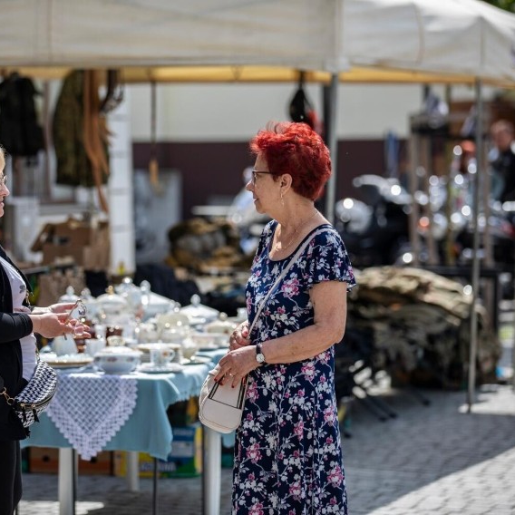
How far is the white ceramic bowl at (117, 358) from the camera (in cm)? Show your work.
Opposite edges: (93, 361), (141, 361)
True span ≈ 21.7 cm
Span in the image = 141 − 93 = 48 px
Focal length ≈ 2000 px
Distance = focal length × true span ÷ span in the image = 2000 × 21.7 ÷ 48 = 904.2 cm
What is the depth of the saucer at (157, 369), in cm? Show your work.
Opposite edges: (137, 367), (183, 368)
True span ≈ 21.3 cm
Span in the image = √((183 − 137)² + (368 − 367)²) = 46 px
Distance = focal length × true span ÷ span in the image = 2000 × 21.3 ÷ 46 = 926.1 cm
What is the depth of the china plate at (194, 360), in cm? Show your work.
Opposite edges: (180, 361), (211, 360)
True span ≈ 15.4 cm
Span in the image = √((211 − 180)² + (361 − 360)²) = 31 px
Distance = focal length × true span ÷ span in the image = 2000 × 15.4 ÷ 31 = 993.5 cm
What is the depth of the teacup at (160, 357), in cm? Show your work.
Opposite edges: (149, 356), (174, 356)
True span ≈ 11.6 cm
Span in the image = 174 − 149 = 25 px
Distance = focal length × true span ÷ span in the image = 2000 × 11.6 ÷ 25 = 928.0 cm
